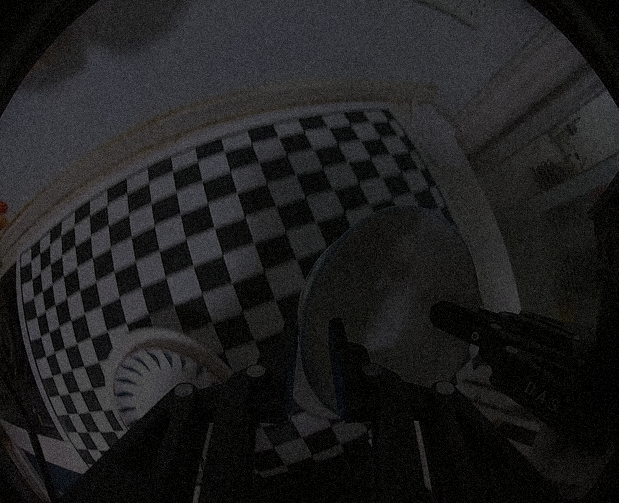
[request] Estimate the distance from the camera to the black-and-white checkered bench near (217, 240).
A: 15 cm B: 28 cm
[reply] B
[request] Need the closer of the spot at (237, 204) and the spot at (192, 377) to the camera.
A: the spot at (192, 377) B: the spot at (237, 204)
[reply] A
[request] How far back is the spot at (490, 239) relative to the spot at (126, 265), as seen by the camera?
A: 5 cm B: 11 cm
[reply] B
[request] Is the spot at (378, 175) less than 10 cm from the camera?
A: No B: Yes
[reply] A
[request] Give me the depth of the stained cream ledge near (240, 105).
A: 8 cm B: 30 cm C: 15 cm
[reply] B
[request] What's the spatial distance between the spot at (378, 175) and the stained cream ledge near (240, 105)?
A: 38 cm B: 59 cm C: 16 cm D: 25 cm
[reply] D
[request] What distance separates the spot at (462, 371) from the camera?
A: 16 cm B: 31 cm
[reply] B
